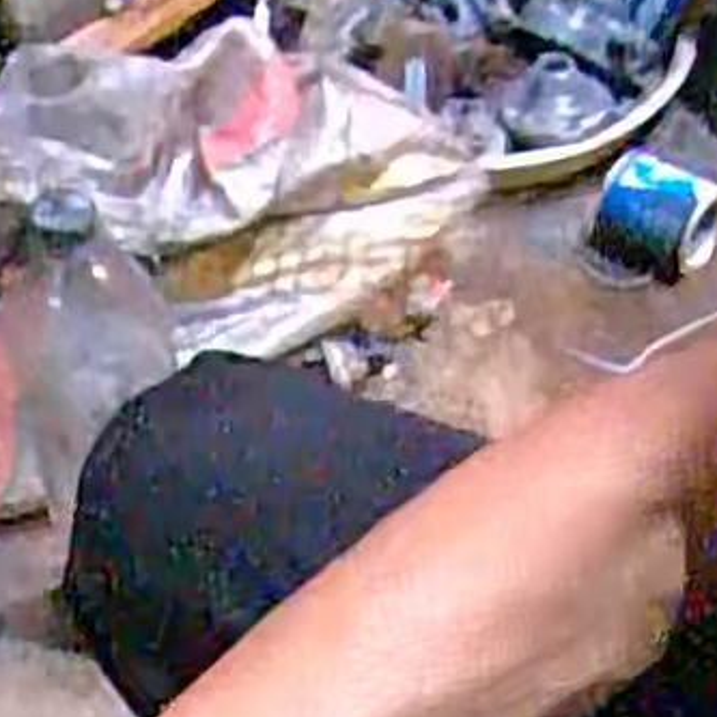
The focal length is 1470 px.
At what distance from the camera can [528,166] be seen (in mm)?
1126

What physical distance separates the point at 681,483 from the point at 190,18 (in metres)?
0.91

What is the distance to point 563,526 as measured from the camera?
0.35 metres

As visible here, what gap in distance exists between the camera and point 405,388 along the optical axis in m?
1.06

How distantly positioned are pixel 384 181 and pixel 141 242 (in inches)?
7.56

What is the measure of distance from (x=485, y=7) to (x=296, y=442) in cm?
77.8

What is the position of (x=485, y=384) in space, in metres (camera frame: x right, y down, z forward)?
(0.094, 0.019, 1.087)

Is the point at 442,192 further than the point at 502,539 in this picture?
Yes

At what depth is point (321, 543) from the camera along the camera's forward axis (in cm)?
45.6

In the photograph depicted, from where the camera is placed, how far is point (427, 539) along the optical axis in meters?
0.36

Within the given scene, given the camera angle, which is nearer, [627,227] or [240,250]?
[240,250]

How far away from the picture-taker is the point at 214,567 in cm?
44.9

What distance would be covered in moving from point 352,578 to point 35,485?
26.32 inches

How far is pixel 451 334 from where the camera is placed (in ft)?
3.53

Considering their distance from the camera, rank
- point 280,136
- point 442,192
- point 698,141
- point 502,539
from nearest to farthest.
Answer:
point 502,539 < point 280,136 < point 442,192 < point 698,141

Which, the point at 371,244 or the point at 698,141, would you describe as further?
the point at 698,141

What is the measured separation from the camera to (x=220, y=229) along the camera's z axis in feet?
3.06

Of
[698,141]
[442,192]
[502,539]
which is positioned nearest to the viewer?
[502,539]

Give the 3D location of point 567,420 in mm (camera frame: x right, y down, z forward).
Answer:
(54, 16, 375)

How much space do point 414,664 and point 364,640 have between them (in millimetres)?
13

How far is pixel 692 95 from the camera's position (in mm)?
1203

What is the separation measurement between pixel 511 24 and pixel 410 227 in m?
0.23

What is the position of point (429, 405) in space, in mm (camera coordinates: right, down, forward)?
(52, 35, 1077)
